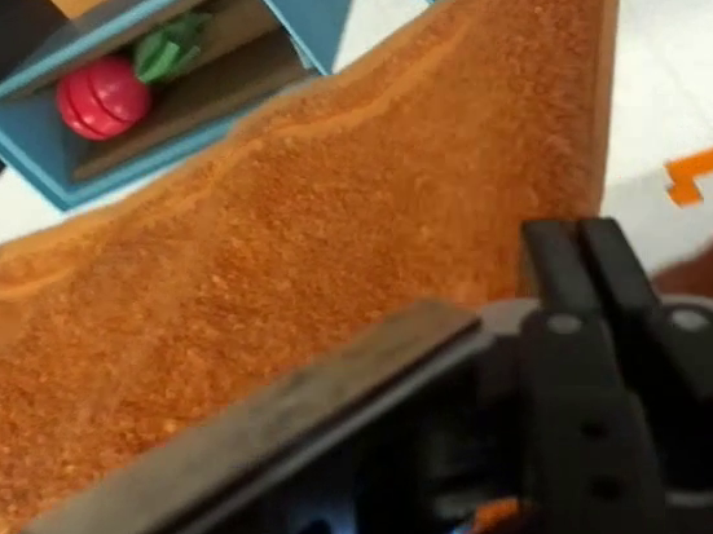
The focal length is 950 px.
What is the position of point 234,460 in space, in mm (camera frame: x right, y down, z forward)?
(-12, 19, 99)

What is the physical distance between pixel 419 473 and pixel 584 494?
0.114ft

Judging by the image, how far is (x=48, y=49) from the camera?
0.61 metres

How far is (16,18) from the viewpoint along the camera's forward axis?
0.70 meters

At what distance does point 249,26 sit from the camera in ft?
1.93

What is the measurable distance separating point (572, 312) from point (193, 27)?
49.4 centimetres

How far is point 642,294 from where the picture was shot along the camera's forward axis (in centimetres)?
13.1

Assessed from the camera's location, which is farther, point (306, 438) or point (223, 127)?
point (223, 127)

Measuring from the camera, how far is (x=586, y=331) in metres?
0.12

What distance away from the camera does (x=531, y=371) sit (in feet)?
0.35

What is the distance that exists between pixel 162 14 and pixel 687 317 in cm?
47.5

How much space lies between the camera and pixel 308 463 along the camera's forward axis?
3.92 inches

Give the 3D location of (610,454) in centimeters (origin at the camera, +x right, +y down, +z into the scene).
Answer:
(2.4, 1.8, 9.0)

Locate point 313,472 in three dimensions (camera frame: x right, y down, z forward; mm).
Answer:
(-4, 21, 100)

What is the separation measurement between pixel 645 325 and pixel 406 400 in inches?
1.39

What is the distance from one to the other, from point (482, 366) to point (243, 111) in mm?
468

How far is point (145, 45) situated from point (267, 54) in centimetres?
7.4

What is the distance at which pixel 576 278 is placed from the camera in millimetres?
137

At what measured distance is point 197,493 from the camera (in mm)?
94
